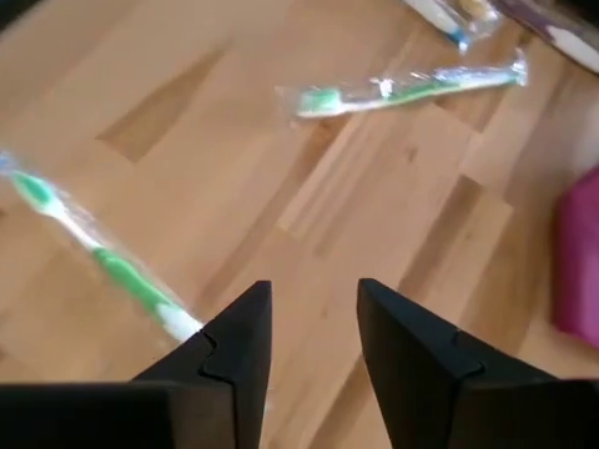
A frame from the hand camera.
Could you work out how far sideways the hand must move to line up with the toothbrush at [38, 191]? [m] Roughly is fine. left 0.16m
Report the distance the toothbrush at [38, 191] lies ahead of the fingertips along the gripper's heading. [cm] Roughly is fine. 14cm
